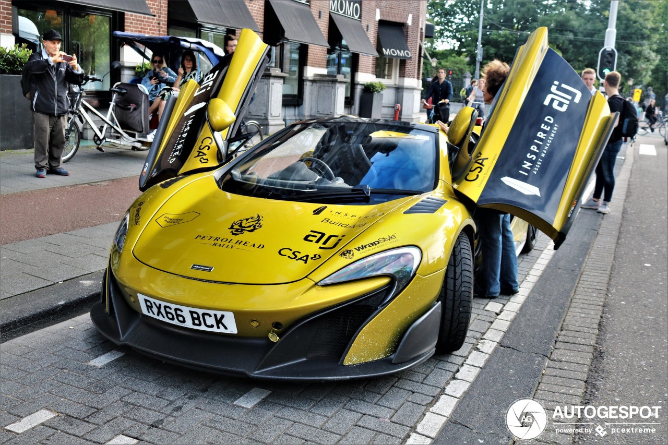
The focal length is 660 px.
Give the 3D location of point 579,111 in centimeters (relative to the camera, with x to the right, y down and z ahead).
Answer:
(171, -77, 459)

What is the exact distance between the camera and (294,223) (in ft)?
11.9

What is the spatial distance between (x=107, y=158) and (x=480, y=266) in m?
7.28

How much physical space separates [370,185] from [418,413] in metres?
1.51

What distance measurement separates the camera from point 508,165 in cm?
443

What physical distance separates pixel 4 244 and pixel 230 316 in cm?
320

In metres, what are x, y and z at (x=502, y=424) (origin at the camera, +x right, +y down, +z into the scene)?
(0.80, 0.96, 3.12)

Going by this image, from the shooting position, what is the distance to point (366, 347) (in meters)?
3.15

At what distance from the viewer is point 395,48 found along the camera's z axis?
26422mm

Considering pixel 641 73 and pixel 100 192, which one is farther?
pixel 641 73

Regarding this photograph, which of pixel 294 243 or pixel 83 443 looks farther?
pixel 294 243

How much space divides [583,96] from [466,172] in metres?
1.07

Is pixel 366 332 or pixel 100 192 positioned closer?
pixel 366 332

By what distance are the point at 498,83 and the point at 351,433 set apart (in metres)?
3.45

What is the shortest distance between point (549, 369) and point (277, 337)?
5.66 feet

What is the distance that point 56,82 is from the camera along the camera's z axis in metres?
8.26

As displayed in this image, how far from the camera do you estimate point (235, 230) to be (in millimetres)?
3590

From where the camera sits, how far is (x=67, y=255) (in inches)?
205

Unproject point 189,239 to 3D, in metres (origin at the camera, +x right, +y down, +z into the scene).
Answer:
(-0.78, 0.09, 3.57)

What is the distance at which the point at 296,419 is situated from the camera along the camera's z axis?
9.87 feet

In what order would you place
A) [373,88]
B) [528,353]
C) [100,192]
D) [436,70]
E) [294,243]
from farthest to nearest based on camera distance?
[436,70] > [373,88] > [100,192] > [528,353] > [294,243]

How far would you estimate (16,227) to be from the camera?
5934mm

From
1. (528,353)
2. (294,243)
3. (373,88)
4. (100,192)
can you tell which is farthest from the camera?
(373,88)
